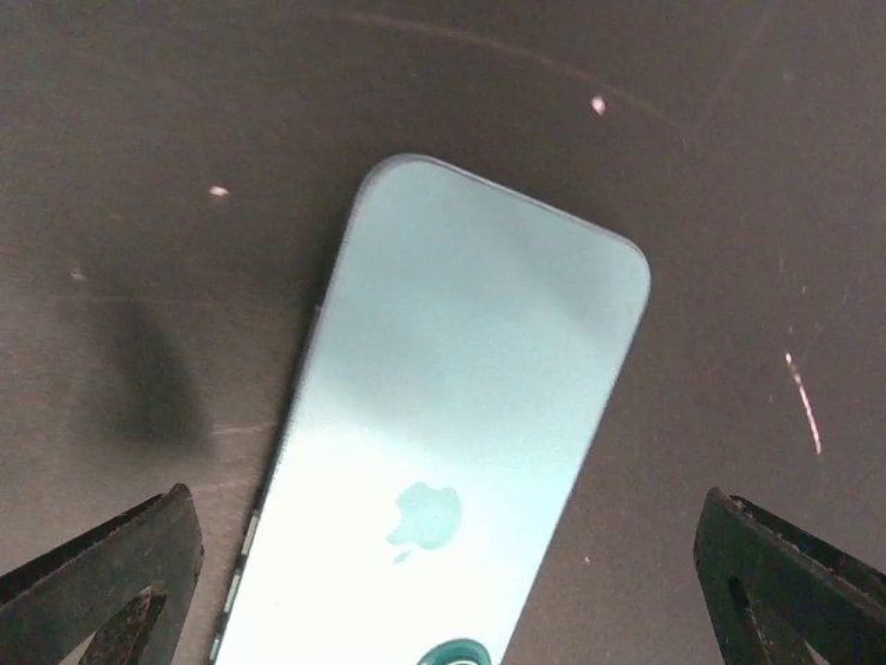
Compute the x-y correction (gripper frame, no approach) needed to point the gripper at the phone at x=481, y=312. 0.3 inches right and 1.0 inches up
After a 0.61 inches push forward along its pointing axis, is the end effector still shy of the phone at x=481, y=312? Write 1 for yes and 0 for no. 1
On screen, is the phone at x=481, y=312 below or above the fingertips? above
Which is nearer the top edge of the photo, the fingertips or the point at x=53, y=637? the fingertips
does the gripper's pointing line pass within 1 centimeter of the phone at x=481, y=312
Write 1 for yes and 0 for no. 0
